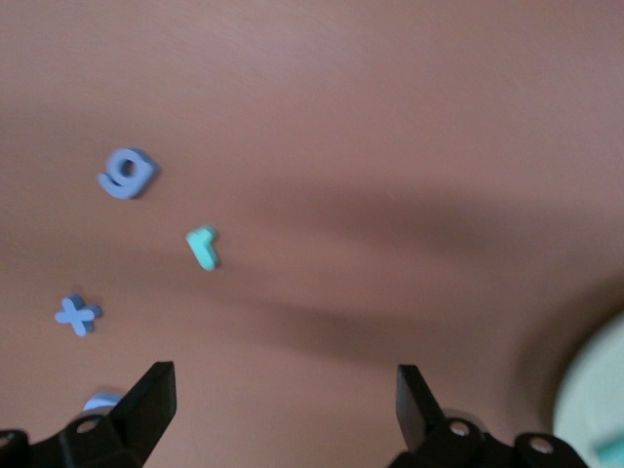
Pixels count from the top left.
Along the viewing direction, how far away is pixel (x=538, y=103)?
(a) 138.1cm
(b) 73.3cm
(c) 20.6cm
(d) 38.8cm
(c)
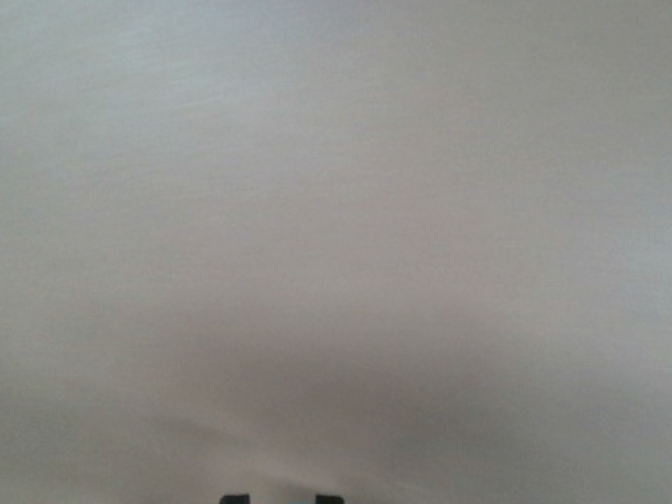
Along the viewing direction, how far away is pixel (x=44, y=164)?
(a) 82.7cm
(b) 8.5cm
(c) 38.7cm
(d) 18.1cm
(d)
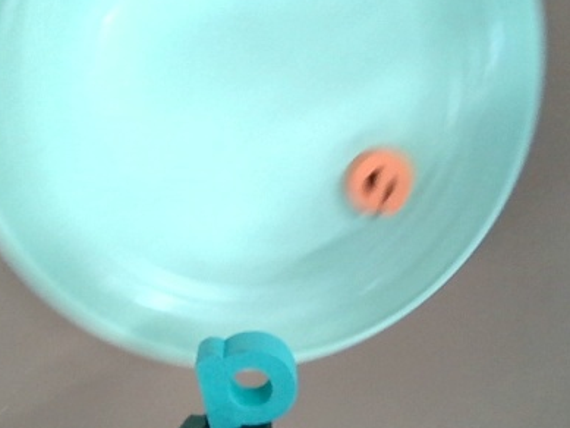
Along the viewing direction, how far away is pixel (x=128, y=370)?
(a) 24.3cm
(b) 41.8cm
(a)
